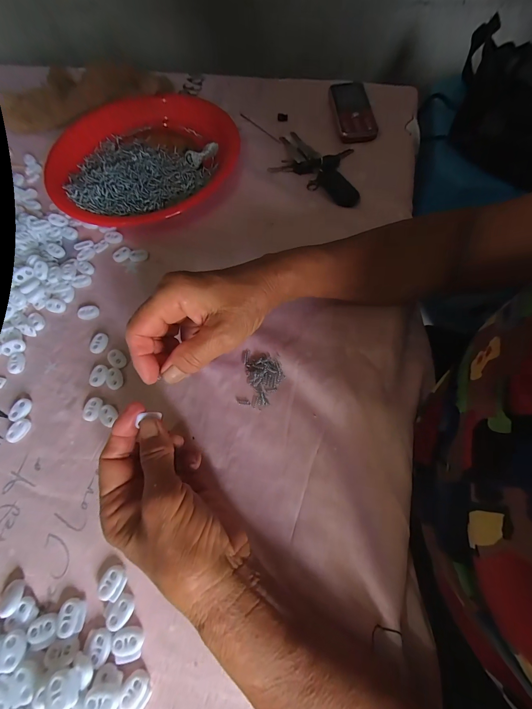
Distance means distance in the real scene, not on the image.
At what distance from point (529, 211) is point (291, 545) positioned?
0.321 m

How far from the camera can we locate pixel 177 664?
20.9cm

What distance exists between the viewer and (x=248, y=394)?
282 mm

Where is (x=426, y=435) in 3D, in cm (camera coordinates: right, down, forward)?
(14.0, 7.0, 25.7)

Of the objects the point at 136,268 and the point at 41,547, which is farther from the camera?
the point at 136,268

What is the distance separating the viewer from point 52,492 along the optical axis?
0.840ft

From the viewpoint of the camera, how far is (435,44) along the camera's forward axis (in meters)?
0.601

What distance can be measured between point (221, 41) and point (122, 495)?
3.313 ft

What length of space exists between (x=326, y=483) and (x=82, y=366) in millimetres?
265

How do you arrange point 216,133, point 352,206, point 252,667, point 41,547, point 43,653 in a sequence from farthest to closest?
point 216,133 → point 352,206 → point 41,547 → point 43,653 → point 252,667

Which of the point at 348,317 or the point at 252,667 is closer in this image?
the point at 252,667

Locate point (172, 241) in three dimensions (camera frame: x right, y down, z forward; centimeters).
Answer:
(-11.4, -13.9, 36.0)

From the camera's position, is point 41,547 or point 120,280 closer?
point 41,547

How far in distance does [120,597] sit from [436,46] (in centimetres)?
101.2

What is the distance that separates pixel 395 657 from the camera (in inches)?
7.87

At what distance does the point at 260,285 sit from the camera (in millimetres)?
227

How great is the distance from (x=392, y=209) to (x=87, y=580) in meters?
0.479

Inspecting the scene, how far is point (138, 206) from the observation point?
0.376 m

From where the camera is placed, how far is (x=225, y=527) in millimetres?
192

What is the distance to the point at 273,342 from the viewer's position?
29.9 cm

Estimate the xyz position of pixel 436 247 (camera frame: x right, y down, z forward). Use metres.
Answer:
(0.154, -0.097, 0.266)

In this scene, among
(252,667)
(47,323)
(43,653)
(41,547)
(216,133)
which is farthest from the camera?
(216,133)

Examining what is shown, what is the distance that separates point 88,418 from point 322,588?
24.5 cm
